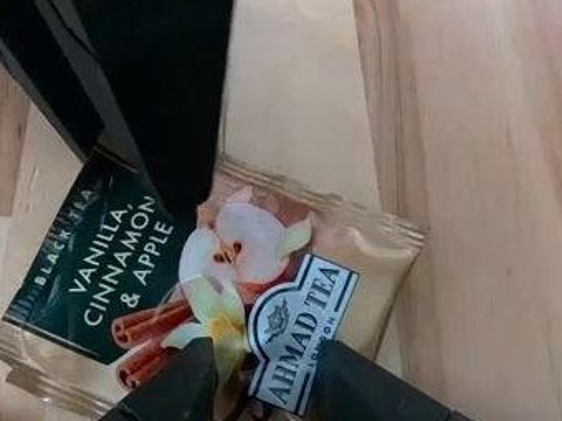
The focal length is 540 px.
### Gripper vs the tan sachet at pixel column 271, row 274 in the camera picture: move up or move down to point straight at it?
up

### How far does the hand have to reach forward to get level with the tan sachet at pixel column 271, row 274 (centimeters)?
0.5

